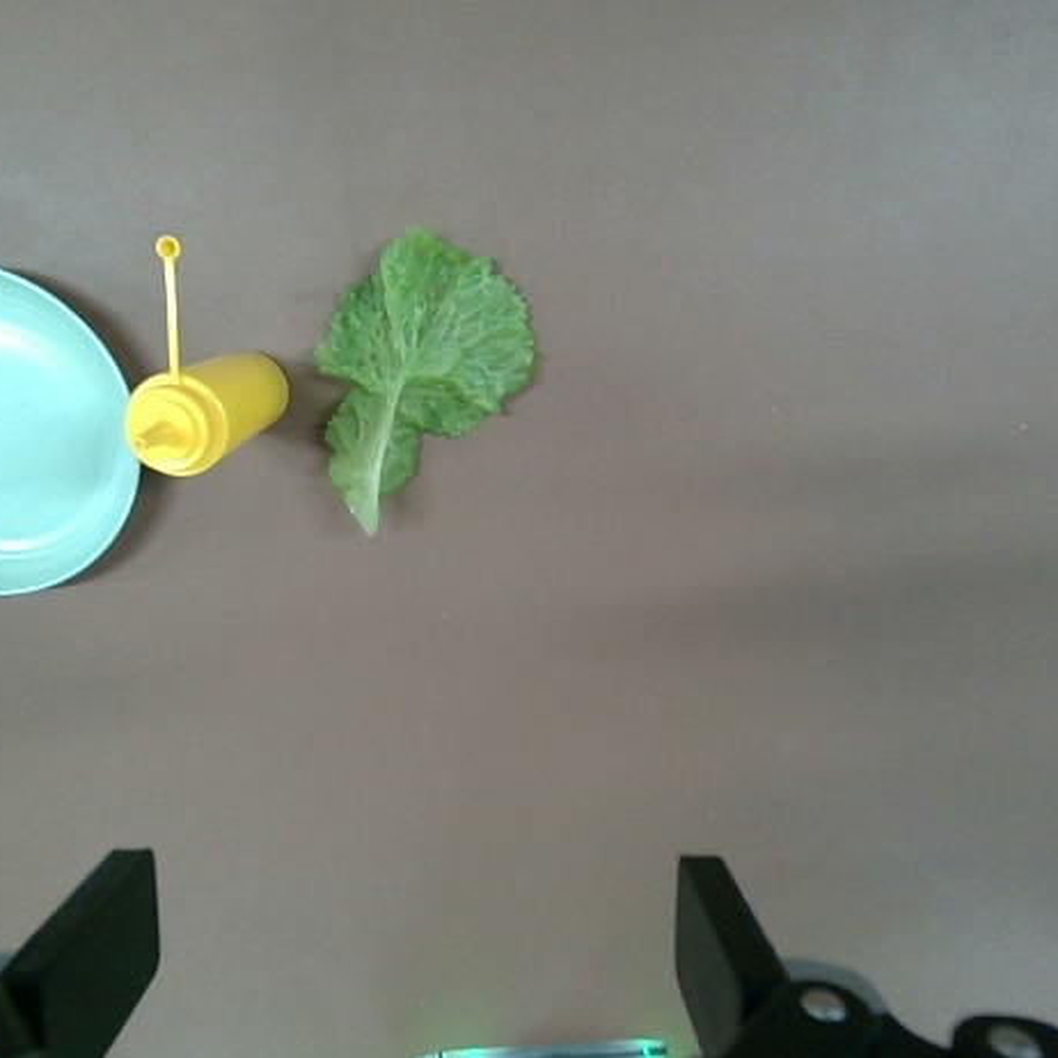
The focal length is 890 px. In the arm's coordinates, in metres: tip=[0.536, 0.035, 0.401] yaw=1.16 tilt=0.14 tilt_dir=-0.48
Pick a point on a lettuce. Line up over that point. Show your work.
Lettuce: at (417, 353)
Going straight down, the gripper lands at: (466, 485)
Error right in the image ≈ -0.027 m
Error up in the image ≈ 0.081 m
Image right, in the arm's axes = (cos(yaw), sin(yaw)) = (cos(1.16), sin(1.16)) = (0.399, 0.917)
Image up, in the arm's axes = (-sin(yaw), cos(yaw)) = (-0.917, 0.399)
Move = error right * image right + error up * image up = -0.027 * (0.399, 0.917) + 0.081 * (-0.917, 0.399) = (-0.085, 0.008) m
New position = tip + move = (0.536, 0.035) + (-0.085, 0.008) = (0.451, 0.043) m
Distance to move = sqrt((-0.085)^2 + 0.008^2) = 0.085 m
Lined up before moving (within 0.02 m)? 0.085 >= 0.02, so no
